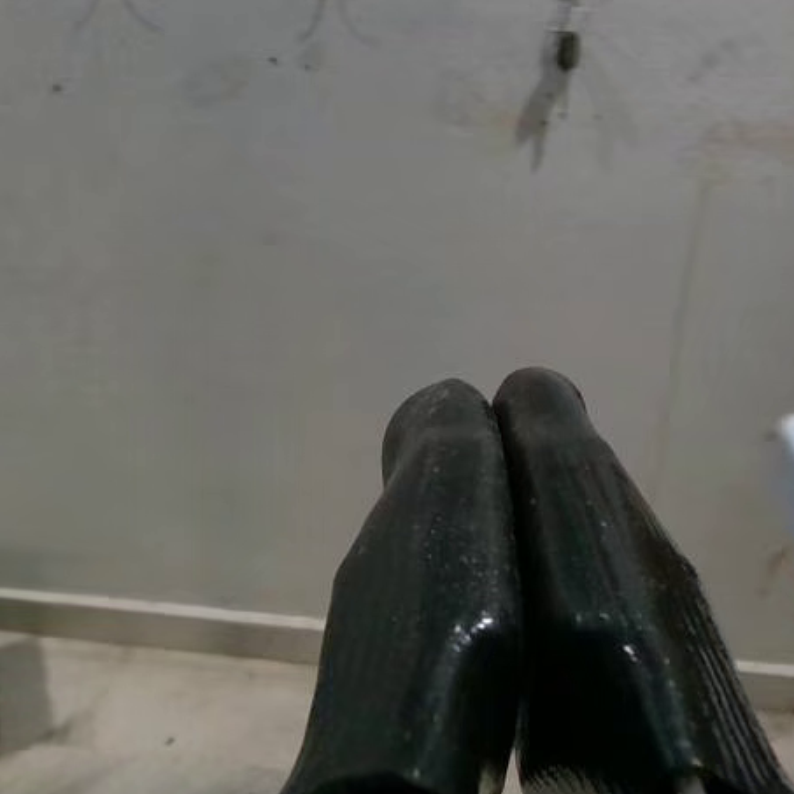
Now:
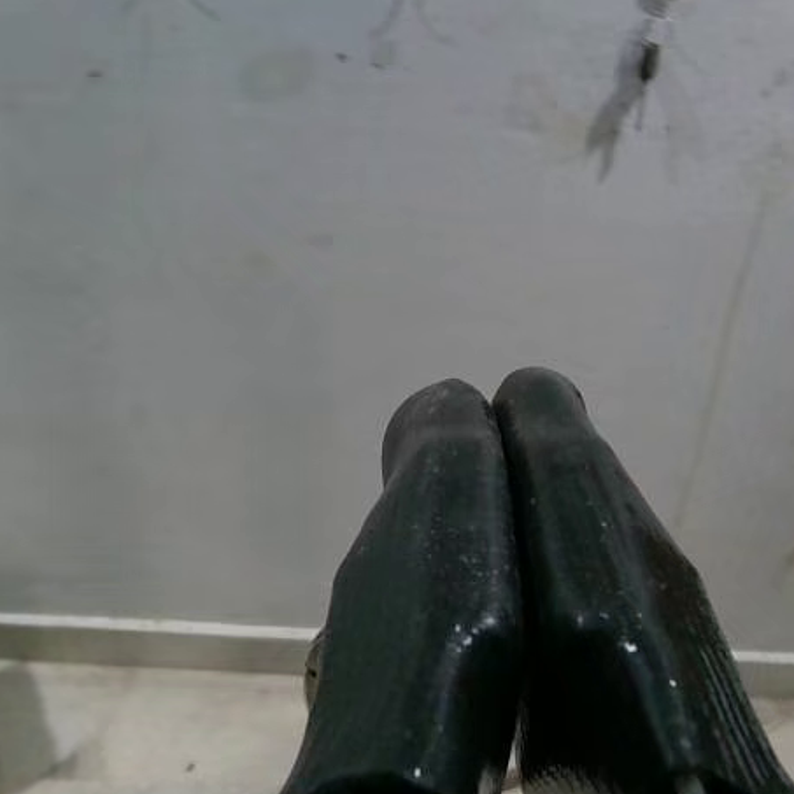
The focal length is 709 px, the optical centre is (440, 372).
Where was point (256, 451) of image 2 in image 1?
[226, 440]
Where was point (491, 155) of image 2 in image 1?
[424, 150]
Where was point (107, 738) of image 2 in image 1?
[99, 710]
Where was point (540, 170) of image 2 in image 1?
[473, 164]
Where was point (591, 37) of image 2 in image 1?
[510, 30]
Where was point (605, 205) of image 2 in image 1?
[541, 197]
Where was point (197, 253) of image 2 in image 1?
[161, 252]
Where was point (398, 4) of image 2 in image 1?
[321, 8]
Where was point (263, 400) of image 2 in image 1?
[229, 391]
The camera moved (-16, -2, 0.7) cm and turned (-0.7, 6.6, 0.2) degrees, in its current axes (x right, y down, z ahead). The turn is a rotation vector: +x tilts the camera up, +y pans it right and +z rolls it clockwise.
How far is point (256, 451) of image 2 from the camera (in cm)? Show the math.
Match in image 1: (226, 440)
Lens distortion: small
Without the rotation = (226, 440) rotated by (0.7, -6.6, -0.2) degrees = (134, 435)
Disparity in x = 134 - 256 = -122 px
Pixels from centre = 134 - 440 = -306 px
Depth = (focal length * move right - pixels from centre * move ahead) / disparity = (709 * (-16) - (-306) * 0.7) / (-122) = (-11344 - (-214.2)) / (-122) = -11129.8 / (-122) = 91.2 cm
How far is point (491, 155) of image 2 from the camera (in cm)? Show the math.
Match in image 1: (424, 150)
Lens distortion: small
Without the rotation = (424, 150) rotated by (0.7, -6.6, -0.2) degrees = (341, 139)
Disparity in x = 341 - 491 = -150 px
Pixels from centre = 341 - 440 = -99 px
Depth = (focal length * move right - pixels from centre * move ahead) / disparity = (709 * (-16) - (-99) * 0.7) / (-150) = (-11344 - (-69.3)) / (-150) = -11274.7 / (-150) = 75.2 cm
